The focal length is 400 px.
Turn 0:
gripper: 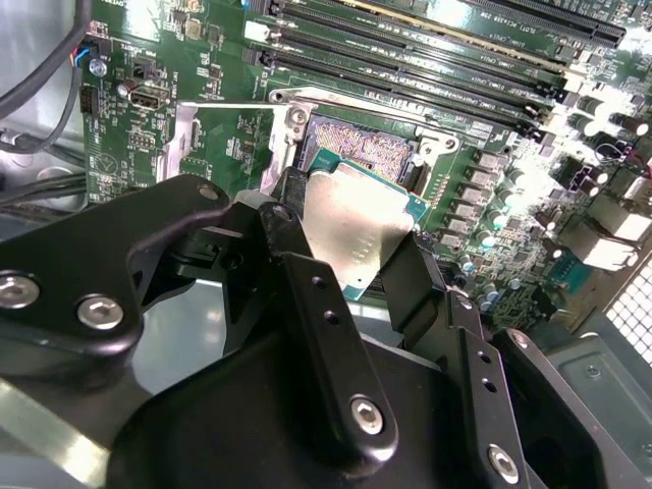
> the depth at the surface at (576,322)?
Approx. 251 mm
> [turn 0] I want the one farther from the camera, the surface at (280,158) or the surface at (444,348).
The surface at (280,158)
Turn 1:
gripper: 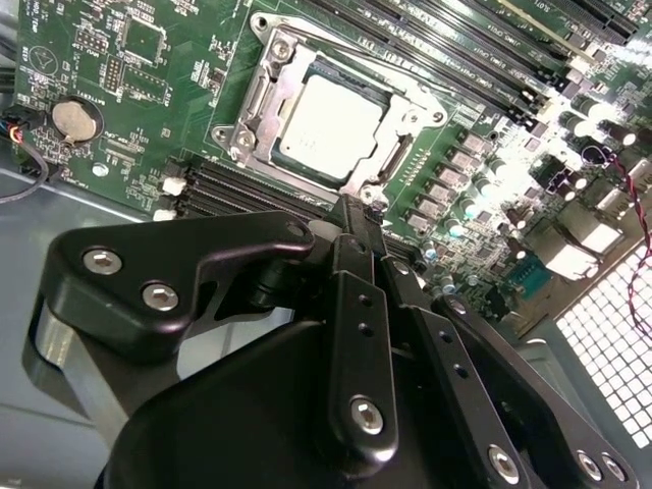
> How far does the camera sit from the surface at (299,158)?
Approx. 203 mm
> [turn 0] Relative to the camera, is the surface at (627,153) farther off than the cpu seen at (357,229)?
Yep
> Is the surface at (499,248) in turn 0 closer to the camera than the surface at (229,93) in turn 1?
Nope
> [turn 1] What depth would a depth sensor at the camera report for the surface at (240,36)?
Approx. 179 mm
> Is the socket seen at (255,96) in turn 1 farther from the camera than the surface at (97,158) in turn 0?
Nope
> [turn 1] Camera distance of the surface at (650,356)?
Approx. 179 mm
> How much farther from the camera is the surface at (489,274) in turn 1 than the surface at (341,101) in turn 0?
56 mm
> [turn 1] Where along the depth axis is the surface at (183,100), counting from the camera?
Approx. 194 mm
